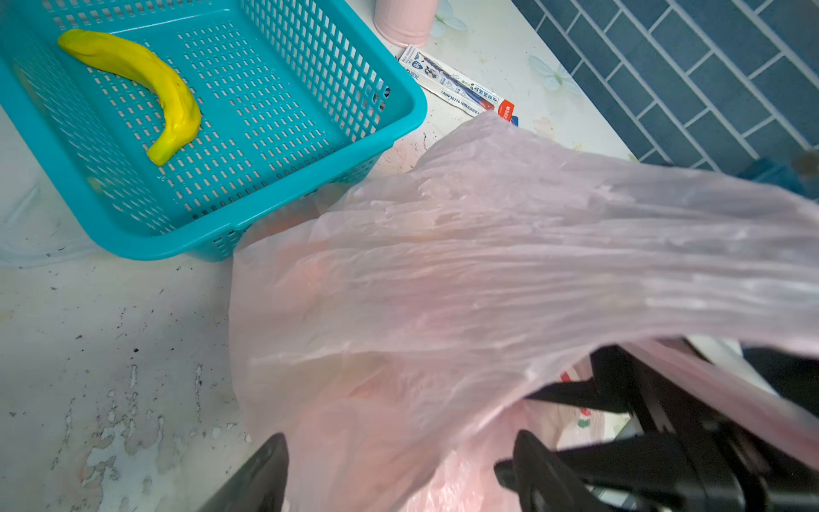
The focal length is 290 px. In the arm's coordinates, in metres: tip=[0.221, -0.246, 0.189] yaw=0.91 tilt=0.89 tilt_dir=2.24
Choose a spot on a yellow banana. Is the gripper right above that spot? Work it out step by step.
Yellow banana: pixel (100, 50)
Where the gripper would land: (337, 421)
Error right in the picture: about -0.251 m
Error up in the picture: about 0.314 m
Picture right, in the arm's axes = (cos(yaw), sin(yaw)) = (cos(0.91), sin(0.91)) = (0.614, 0.790)
Picture up, in the arm's axes = (-sin(yaw), cos(yaw)) = (-0.790, 0.614)
Move = error right * picture right + error up * picture up = -0.251 * (0.614, 0.790) + 0.314 * (-0.790, 0.614) = (-0.402, -0.005) m
New position = tip + move = (0.221, -0.246) + (-0.402, -0.005) = (-0.181, -0.251) m
Length of the move = sqrt((-0.402)^2 + (-0.005)^2) = 0.402 m
Lined up (within 0.02 m)? 0.402 >= 0.02, so no
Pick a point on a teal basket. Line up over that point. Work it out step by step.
Teal basket: pixel (308, 98)
Where the gripper would land: (337, 421)
Error right in the picture: about -0.062 m
Error up in the picture: about 0.341 m
Picture right, in the arm's axes = (cos(yaw), sin(yaw)) = (cos(0.91), sin(0.91)) = (0.614, 0.790)
Picture up, in the arm's axes = (-sin(yaw), cos(yaw)) = (-0.790, 0.614)
Move = error right * picture right + error up * picture up = -0.062 * (0.614, 0.790) + 0.341 * (-0.790, 0.614) = (-0.307, 0.160) m
New position = tip + move = (0.221, -0.246) + (-0.307, 0.160) = (-0.086, -0.086) m
Length of the move = sqrt((-0.307)^2 + 0.160^2) = 0.346 m
Already lined up (within 0.02 m)? 0.346 >= 0.02, so no
